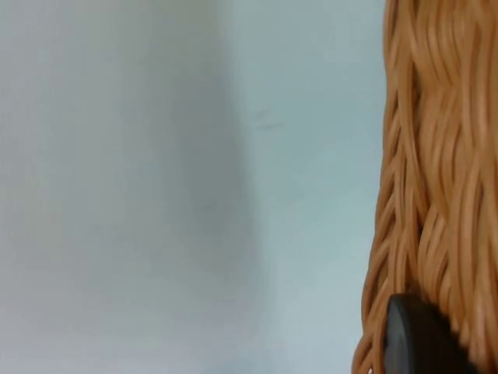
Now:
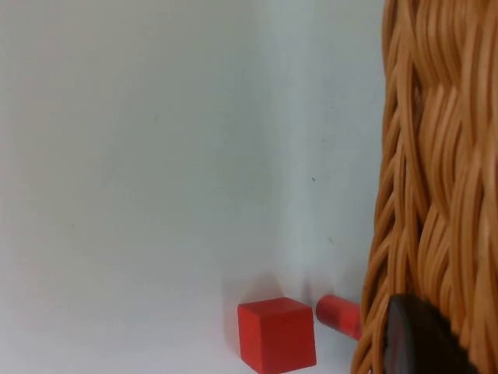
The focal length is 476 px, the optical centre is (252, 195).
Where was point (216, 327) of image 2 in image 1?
out of view
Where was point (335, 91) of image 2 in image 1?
out of view
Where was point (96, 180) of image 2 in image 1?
out of view
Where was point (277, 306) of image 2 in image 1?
out of view
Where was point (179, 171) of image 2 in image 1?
out of view
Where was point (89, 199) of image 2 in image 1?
out of view
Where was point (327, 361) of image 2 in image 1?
out of view
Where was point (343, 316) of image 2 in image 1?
out of view
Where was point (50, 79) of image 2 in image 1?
out of view
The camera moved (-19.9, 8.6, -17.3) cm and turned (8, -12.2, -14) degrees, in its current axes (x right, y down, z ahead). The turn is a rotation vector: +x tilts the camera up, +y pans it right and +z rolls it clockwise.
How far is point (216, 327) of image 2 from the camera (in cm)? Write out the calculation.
In image 1: out of view, so can't triangulate
Depth ~ 41.5 cm
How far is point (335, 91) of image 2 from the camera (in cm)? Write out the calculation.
In image 1: out of view, so can't triangulate
Depth ~ 47.2 cm
